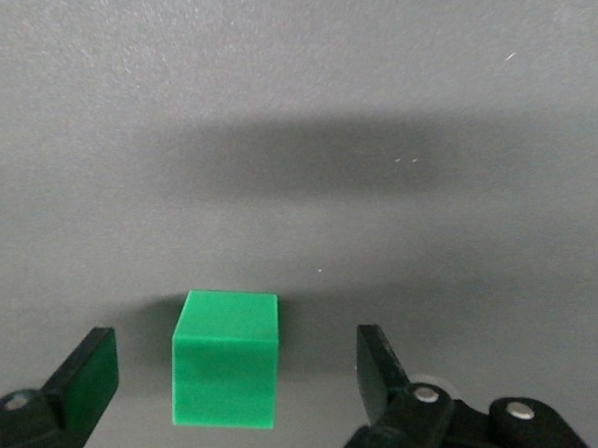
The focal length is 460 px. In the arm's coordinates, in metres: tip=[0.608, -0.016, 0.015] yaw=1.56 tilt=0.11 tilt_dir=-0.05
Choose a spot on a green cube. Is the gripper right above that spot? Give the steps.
Green cube: at (225, 360)
Going straight down, the gripper lands at: (238, 360)
Offset right in the image: about -0.004 m
Offset up in the image: about 0.006 m
Image right, in the arm's axes = (cos(yaw), sin(yaw)) = (cos(1.56), sin(1.56)) = (0.011, 1.000)
Image up, in the arm's axes = (-sin(yaw), cos(yaw)) = (-1.000, 0.011)
Move = offset right * image right + offset up * image up = -0.004 * (0.011, 1.000) + 0.006 * (-1.000, 0.011) = (-0.006, -0.004) m
Goal = tip + move = (0.608, -0.016) + (-0.006, -0.004) = (0.602, -0.020) m
Distance to move = sqrt((-0.006)^2 + (-0.004)^2) = 0.007 m
Lined up (within 0.02 m)? 0.007 < 0.02, so yes
